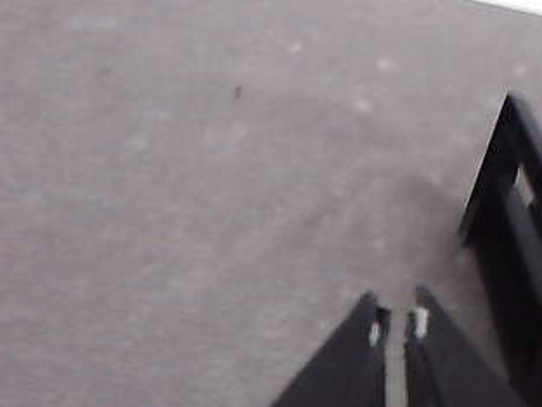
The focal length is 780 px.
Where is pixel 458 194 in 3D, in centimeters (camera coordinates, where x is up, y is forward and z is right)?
(0.4, 44.5, 10.7)

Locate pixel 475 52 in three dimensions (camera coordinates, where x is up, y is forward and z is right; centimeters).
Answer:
(12.4, 62.9, 16.8)

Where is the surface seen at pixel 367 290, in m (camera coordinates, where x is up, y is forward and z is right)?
(-0.040, 0.367, 0.045)

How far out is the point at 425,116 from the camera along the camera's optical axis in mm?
521

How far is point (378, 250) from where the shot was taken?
0.393 meters

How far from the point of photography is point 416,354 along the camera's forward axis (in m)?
0.103

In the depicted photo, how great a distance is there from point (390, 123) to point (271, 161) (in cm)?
10.0

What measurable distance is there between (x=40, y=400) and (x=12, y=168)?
0.145m

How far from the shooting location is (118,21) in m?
0.566

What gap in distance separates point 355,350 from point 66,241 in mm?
281

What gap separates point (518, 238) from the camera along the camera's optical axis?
1.111 feet

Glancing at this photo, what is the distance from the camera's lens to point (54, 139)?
1.418 ft

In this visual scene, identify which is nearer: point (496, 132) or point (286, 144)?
point (496, 132)

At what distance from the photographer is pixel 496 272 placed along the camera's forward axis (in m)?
0.363

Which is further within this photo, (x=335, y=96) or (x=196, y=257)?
(x=335, y=96)

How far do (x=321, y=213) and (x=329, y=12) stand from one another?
0.288 metres

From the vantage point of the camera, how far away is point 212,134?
0.459 m

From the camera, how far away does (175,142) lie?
447 mm

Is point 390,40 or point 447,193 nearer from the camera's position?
point 447,193

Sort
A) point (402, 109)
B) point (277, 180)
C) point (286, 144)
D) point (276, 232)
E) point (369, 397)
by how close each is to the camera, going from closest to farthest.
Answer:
1. point (369, 397)
2. point (276, 232)
3. point (277, 180)
4. point (286, 144)
5. point (402, 109)

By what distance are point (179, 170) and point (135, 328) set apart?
115 mm

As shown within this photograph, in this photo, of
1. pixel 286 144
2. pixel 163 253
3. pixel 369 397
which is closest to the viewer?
pixel 369 397

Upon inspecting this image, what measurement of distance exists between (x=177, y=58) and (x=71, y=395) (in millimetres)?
285
